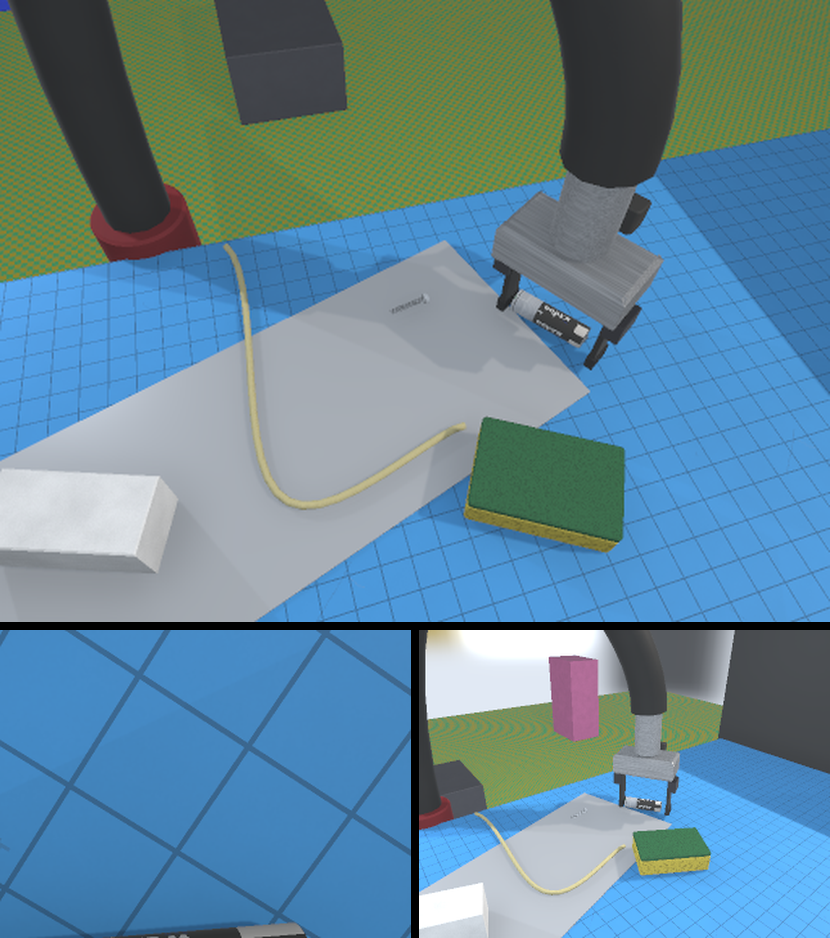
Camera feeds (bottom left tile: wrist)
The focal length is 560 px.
What's the depth of pixel column 342, row 782 in this frame? Reply in plain English.
=> Roughly 4.0 inches.
Estimate the real-world distance between pixel column 195, row 885 and pixel column 89, row 718. Reply in plain English.
=> Around 1.4 inches, point to point.
Tell me the distance from the viewpoint to pixel column 89, row 718. Reply in plain English.
=> Somewhere near 3.7 inches.
pixel column 335, row 737 further than 2 inches from cam
Yes or no?
=> Yes.
depth of pixel column 96, row 650
Reply in plain English.
=> The camera is 3.6 inches from pixel column 96, row 650.
I'd like the distance from the camera to pixel column 195, row 885. Reply in plain English.
=> That's 4.0 inches.
Pixel column 335, row 737 is how far from pixel column 96, row 650? Reply in plain English.
=> ~1.7 inches
